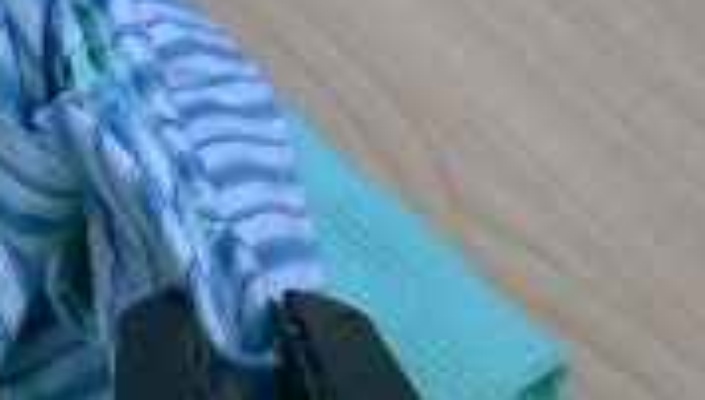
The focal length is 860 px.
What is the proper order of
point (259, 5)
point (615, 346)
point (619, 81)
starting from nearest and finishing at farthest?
1. point (615, 346)
2. point (259, 5)
3. point (619, 81)

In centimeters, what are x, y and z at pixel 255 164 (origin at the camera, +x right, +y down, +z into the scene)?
(-1.2, -0.4, 10.6)

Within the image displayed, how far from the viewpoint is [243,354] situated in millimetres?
92

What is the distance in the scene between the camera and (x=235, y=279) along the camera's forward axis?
0.315 ft

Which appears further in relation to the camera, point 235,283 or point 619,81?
point 619,81

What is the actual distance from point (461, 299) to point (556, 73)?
107 mm

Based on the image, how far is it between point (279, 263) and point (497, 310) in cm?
6.1

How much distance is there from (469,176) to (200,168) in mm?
119

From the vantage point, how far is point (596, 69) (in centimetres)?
24.7

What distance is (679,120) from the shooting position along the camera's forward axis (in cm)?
24.5

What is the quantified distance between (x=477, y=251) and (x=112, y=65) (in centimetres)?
11.2

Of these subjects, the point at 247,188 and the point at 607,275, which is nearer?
the point at 247,188

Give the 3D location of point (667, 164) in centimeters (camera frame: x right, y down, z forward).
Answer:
(7.4, -0.7, 23.4)

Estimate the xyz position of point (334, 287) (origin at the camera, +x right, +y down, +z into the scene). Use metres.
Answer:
(-0.003, 0.015, 0.149)

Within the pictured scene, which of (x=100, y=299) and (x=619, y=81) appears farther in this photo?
(x=619, y=81)

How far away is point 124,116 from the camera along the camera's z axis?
0.330 ft

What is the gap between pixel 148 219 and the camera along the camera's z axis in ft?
0.311

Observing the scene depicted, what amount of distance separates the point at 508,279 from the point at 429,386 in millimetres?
61

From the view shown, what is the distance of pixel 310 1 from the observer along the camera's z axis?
22.8 centimetres

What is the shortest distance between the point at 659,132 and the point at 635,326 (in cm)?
6.1

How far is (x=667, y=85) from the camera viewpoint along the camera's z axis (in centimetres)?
25.2

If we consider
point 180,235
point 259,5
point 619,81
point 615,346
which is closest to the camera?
point 180,235

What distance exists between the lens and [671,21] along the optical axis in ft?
0.881
